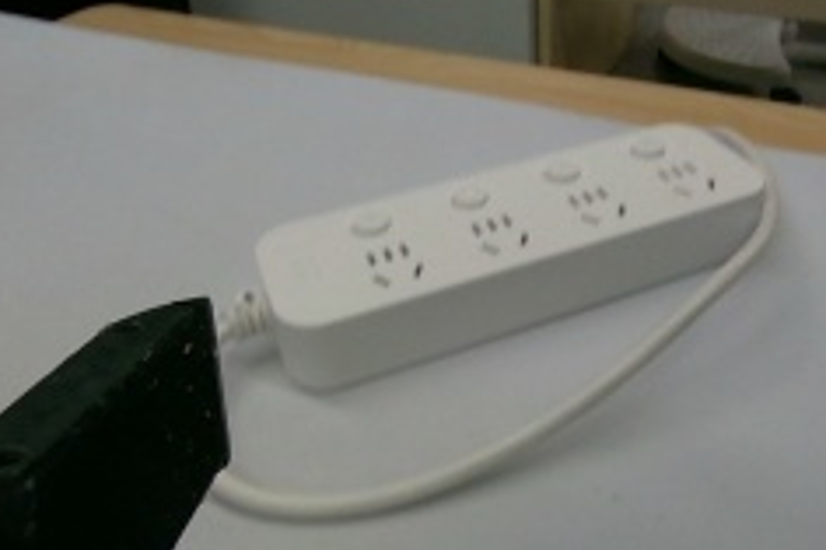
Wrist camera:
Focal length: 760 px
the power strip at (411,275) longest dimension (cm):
19.9
